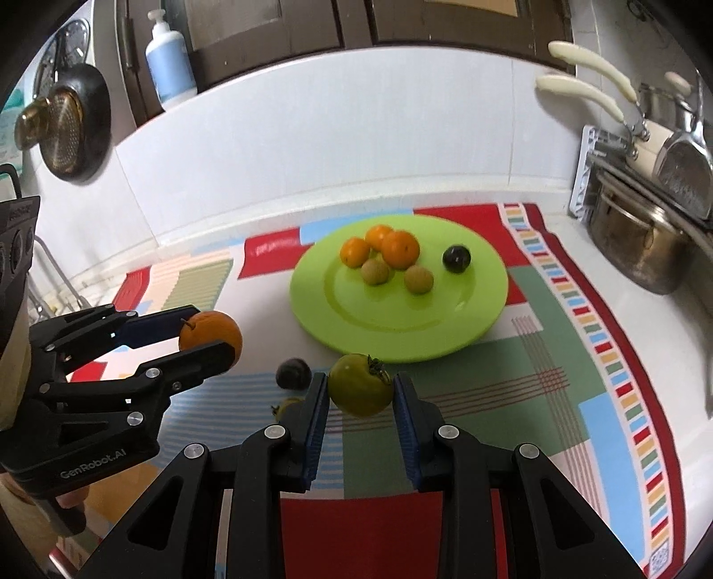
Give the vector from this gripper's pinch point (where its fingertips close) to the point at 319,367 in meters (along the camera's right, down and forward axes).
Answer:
(-0.036, 0.014, 0.095)

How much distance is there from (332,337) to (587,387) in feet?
0.737

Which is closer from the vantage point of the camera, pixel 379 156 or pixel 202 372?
pixel 202 372

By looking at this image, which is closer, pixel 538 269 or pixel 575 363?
pixel 575 363

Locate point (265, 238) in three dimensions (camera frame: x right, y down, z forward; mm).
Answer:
(-134, -95, 364)

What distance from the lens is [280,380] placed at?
0.200 meters

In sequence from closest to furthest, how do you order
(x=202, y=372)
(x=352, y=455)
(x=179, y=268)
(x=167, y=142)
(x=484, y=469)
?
(x=484, y=469) → (x=202, y=372) → (x=352, y=455) → (x=167, y=142) → (x=179, y=268)

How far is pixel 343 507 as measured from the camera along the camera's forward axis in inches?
5.60

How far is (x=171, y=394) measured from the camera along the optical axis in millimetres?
93

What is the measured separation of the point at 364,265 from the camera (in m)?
0.272

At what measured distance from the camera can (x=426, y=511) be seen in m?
0.134

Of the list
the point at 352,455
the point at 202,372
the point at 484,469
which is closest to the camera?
the point at 484,469

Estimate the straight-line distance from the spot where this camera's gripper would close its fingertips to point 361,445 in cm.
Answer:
7.4

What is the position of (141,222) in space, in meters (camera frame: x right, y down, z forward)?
(-0.377, -0.144, 0.346)

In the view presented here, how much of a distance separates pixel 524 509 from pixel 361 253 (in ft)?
0.886

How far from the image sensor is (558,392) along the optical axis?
0.559 ft

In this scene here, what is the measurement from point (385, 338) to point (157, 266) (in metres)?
0.412

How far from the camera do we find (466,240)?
292 millimetres

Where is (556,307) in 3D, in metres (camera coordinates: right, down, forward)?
(0.200, 0.001, 0.229)

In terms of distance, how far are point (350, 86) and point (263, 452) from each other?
35.4cm

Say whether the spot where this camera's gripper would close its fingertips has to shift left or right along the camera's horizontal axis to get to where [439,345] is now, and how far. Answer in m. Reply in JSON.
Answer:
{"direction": "right", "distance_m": 0.059}

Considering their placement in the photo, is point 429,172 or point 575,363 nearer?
point 575,363

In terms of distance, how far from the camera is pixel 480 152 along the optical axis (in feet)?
1.016

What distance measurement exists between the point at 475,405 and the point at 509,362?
5.0 cm

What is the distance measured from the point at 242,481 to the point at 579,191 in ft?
1.625

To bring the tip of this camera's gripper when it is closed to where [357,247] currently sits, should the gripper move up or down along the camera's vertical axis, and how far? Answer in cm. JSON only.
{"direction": "up", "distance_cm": 9.9}

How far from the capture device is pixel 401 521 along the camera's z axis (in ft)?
0.431
